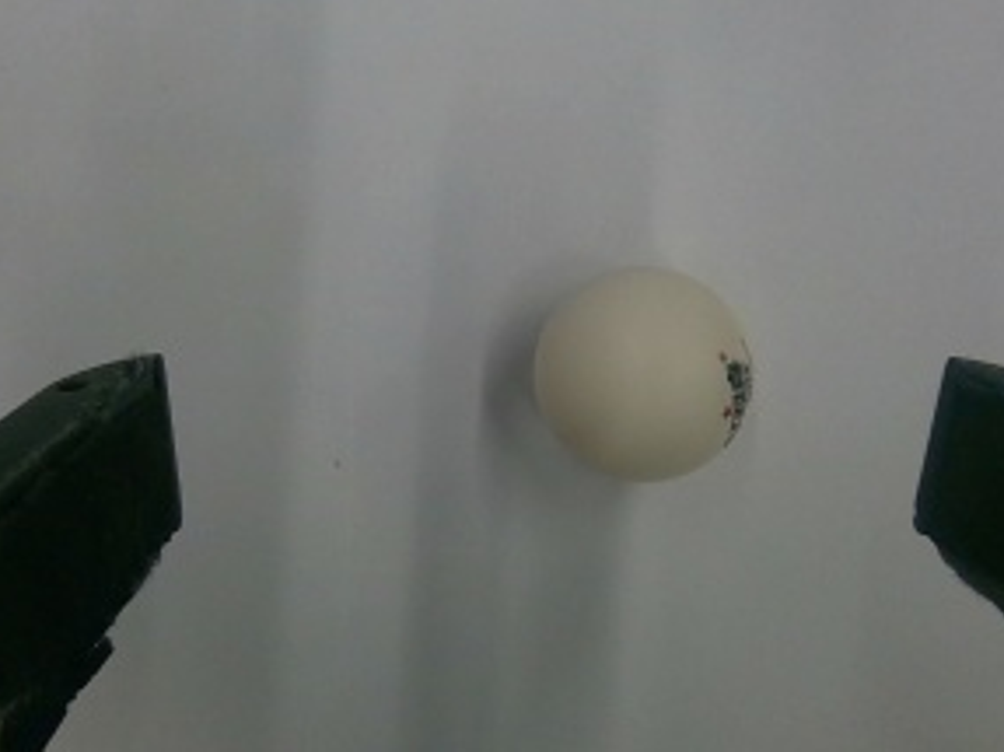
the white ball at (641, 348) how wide roughly 1.5 inches
